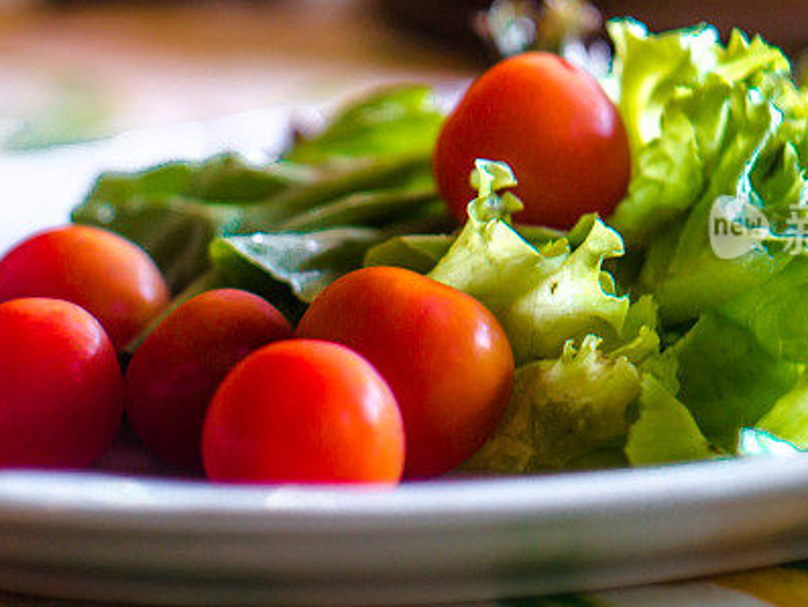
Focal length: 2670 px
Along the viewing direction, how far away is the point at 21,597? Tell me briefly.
349 mm from the camera.
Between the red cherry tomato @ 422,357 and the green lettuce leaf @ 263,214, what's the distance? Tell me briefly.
I get 87 mm.
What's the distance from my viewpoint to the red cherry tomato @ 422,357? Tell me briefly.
Depth: 360 mm.
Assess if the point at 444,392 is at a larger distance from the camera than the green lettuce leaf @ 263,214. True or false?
false
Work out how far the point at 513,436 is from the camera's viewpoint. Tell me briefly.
It's 371 mm away.
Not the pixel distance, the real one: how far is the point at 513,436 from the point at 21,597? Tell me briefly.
Roughly 72 mm in a straight line.
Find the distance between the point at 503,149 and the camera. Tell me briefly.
400 mm.
